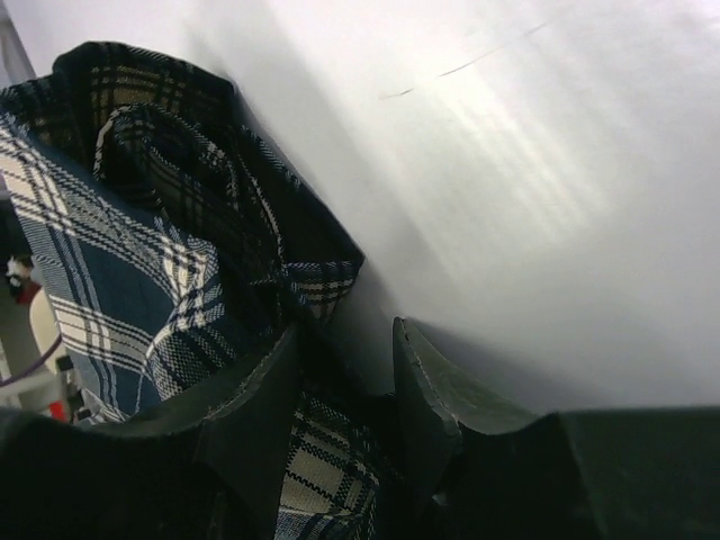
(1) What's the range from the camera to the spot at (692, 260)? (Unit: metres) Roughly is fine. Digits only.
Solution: 0.09
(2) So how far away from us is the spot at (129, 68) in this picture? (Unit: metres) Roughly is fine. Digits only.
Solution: 0.15
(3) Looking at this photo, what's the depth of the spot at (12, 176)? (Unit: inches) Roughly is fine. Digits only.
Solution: 5
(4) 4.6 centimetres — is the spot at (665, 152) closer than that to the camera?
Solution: no
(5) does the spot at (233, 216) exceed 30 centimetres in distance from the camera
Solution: no
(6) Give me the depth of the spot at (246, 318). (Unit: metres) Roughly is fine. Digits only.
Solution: 0.13
